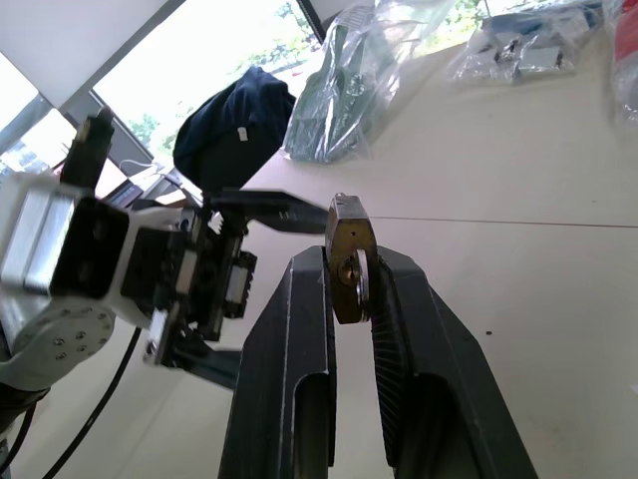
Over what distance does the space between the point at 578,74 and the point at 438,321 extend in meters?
0.394

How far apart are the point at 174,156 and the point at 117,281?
94.2 cm

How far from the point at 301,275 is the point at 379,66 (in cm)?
50.1

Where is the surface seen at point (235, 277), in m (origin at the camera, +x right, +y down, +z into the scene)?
(-0.040, 0.020, 0.199)

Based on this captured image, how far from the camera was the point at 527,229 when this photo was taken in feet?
0.866

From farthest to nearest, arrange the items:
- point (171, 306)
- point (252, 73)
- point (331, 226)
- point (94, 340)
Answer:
point (252, 73), point (94, 340), point (171, 306), point (331, 226)

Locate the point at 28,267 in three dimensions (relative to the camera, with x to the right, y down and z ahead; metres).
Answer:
(-0.092, 0.010, 0.125)

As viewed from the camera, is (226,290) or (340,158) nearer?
(226,290)

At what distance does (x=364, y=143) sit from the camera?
0.501 m

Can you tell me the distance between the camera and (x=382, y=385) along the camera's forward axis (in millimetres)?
70

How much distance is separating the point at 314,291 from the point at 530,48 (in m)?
0.437

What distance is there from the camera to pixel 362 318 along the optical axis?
8.4 cm

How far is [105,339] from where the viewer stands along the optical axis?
246 millimetres

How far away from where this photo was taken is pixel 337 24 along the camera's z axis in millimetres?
530

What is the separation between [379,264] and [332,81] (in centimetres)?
48.0

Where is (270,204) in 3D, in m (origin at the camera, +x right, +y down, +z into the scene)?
(-0.020, -0.016, 0.182)

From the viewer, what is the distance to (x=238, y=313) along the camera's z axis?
198 millimetres

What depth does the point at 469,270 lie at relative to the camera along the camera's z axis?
0.874ft

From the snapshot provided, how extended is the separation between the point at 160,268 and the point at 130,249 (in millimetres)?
16

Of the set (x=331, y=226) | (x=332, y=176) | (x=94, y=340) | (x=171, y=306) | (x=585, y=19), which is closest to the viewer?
(x=331, y=226)

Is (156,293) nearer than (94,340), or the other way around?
(156,293)

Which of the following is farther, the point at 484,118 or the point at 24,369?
the point at 484,118

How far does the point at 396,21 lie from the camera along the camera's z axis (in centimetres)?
52.2
